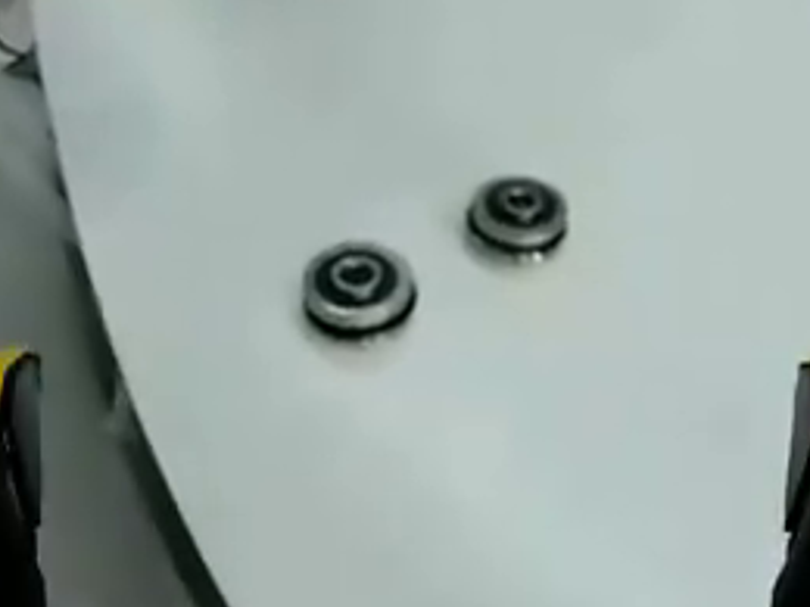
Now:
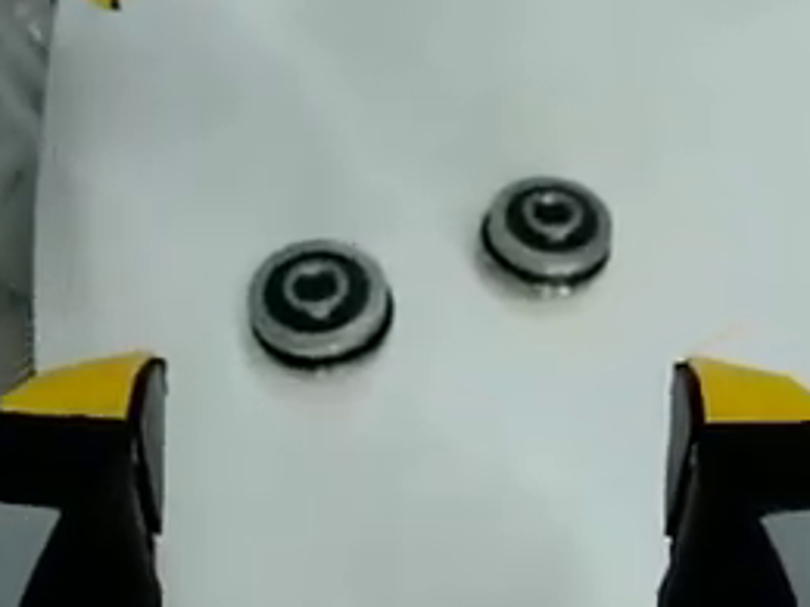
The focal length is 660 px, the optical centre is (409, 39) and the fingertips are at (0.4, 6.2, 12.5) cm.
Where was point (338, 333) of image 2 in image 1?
[377, 308]
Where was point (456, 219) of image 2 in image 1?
[444, 212]
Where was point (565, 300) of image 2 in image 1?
[541, 265]
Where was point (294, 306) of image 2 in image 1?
[342, 290]
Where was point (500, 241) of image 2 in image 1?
[484, 225]
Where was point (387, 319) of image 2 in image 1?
[413, 295]
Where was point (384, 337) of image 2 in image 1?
[412, 309]
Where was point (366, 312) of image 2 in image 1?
[397, 291]
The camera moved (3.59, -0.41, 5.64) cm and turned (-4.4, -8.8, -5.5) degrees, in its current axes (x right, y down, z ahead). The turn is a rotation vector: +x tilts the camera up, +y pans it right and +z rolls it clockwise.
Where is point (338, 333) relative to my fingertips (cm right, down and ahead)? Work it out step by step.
Same point in image 1: (377, 308)
Lens distortion: large, but it has little effect on this depth
Corrected for the turn = (377, 308) rotated by (4.4, 8.8, 5.5) degrees = (455, 252)
Disparity in x = 455 - 338 = 117 px
Pixels from centre = 455 - 409 = 46 px
Depth = (focal length · move right - pixels from centre · move ahead) / disparity = (660 · 3.59 - 46 · 5.64) / 117 = (2369.4 - 259.44) / 117 = 2109.96 / 117 = 18.0 cm
Right of the camera ≈ -2.1 cm
Down from the camera ≈ 8.7 cm
Offset = (right, down, depth) - fingertips = (-2.1, 8.7, 18.0) - (0.4, 6.2, 12.5) = (-2.5, 2.5, 5.5) cm
Between the fingers? no
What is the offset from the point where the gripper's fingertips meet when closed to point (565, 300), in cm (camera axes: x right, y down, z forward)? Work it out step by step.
Same point in image 1: (541, 265)
Lens distortion: large, but it has little effect on this depth
Corrected for the turn = (541, 265) rotated by (4.4, 8.8, 5.5) degrees = (625, 234)
Disparity in y = 234 - 300 = -66 px
Pixels from centre = 234 - 39 = 195 px
Depth = (focal length · move down - pixels from centre · move ahead) / disparity = (660 · (-0.41) - 195 · 5.64) / (-66) = (-270.6 - 1099.8) / (-66) = -1370.4 / (-66) = 20.8 cm
Right of the camera ≈ 5.3 cm
Down from the camera ≈ 8.9 cm
Offset = (right, down, depth) - fingertips = (5.3, 8.9, 20.8) - (0.4, 6.2, 12.5) = (4.9, 2.7, 8.3) cm
Between the fingers? no
